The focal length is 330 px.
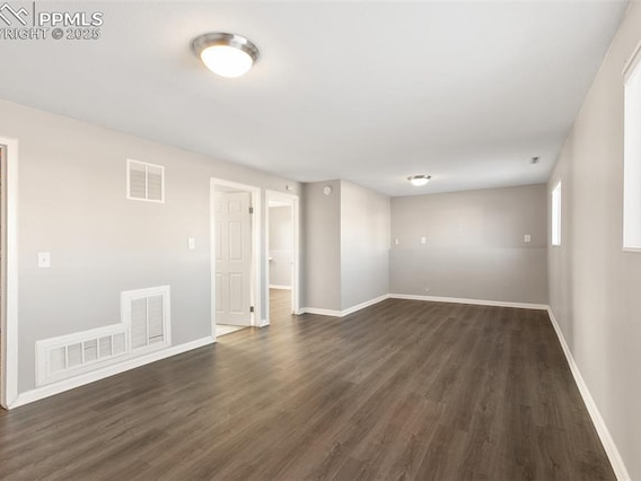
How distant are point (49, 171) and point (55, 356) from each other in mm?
1601

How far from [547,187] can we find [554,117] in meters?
3.60

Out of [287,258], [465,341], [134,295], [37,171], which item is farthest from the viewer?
[287,258]

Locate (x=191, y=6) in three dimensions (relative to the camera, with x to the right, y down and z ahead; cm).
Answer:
(-62, -113, 158)

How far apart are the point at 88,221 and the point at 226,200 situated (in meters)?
2.41

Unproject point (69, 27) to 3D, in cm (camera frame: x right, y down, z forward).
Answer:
(-133, -113, 175)

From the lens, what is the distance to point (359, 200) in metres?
6.49

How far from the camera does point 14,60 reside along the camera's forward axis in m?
2.04

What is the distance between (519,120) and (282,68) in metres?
2.27

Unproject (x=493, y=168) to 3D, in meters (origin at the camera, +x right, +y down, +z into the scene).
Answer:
(2.64, -1.09, 4.95)

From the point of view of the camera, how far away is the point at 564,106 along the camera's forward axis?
2.72 m

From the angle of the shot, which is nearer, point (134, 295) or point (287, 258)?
point (134, 295)

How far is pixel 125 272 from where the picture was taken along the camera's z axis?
3367 millimetres

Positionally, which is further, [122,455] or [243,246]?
[243,246]

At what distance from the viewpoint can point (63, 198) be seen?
115 inches

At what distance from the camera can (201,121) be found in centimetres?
304

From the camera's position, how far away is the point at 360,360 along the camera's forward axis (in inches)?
142

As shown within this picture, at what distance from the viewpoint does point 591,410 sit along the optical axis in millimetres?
2379

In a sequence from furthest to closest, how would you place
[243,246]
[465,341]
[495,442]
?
[243,246] > [465,341] > [495,442]

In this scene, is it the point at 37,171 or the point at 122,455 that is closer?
the point at 122,455

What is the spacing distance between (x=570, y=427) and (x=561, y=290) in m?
2.34

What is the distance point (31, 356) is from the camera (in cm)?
271

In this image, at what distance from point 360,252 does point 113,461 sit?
511cm
